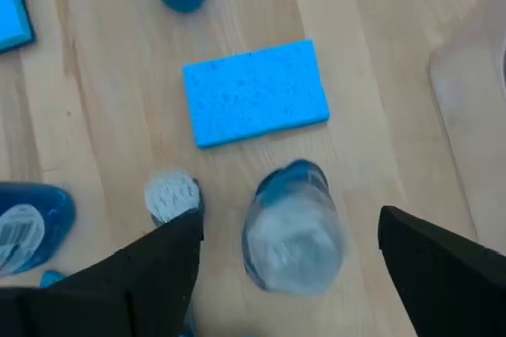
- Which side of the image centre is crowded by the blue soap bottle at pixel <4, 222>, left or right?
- Left.
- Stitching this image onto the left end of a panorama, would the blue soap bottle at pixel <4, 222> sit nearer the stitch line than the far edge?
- No.
